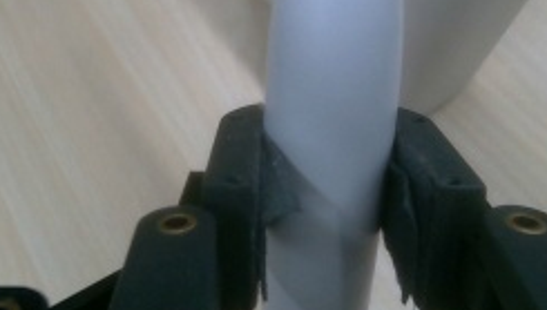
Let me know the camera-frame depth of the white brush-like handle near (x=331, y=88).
Its depth is about 3.1 inches.
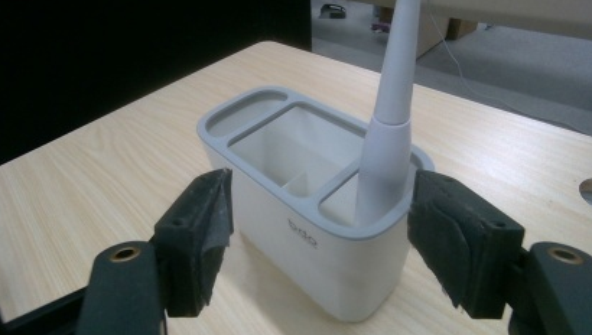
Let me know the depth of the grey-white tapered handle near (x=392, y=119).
Its depth is about 5.1 inches.
